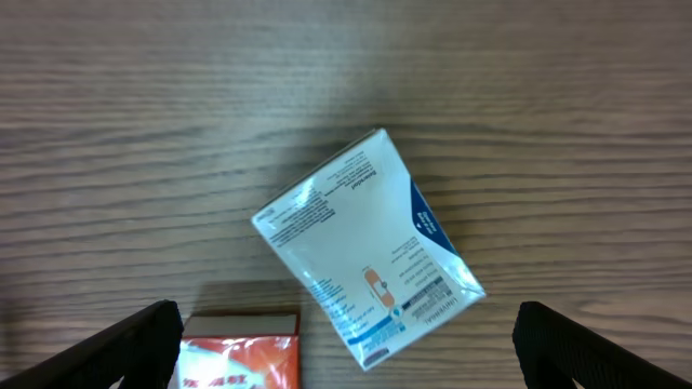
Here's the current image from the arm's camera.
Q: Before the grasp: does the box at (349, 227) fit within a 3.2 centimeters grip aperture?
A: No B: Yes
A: A
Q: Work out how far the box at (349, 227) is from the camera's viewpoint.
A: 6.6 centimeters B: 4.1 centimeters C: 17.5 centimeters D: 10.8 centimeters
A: C
